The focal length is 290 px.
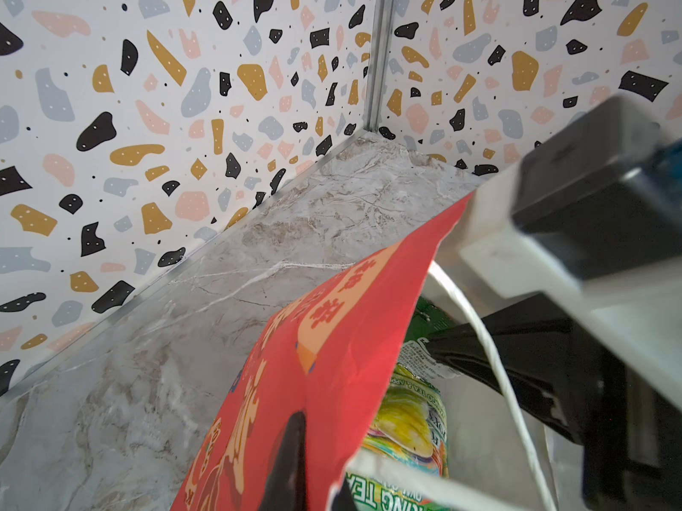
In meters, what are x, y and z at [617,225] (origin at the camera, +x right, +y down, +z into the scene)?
(0.066, -0.007, 0.076)

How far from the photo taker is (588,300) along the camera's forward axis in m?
0.091

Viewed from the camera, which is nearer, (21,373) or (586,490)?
(586,490)

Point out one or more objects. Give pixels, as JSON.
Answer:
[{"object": "paper bag", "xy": [351, 318]}]

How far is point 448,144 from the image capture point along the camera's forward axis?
0.695 meters

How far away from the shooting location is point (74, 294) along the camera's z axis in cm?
35.2

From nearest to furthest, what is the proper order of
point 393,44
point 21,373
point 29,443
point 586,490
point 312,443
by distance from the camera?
point 312,443 < point 586,490 < point 29,443 < point 21,373 < point 393,44

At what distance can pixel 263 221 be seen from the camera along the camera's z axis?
51.2 cm

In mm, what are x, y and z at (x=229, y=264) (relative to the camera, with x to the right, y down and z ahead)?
(-185, 15, 450)

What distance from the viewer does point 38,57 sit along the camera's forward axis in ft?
0.802

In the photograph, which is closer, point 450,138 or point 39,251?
point 39,251

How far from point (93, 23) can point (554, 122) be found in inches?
27.25

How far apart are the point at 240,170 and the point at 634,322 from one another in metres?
0.510

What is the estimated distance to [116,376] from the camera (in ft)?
1.089

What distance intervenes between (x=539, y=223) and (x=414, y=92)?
687 millimetres

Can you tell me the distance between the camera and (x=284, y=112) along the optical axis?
1.719ft

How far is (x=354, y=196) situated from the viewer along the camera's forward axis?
0.564 m

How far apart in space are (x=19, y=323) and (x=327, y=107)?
0.604 m
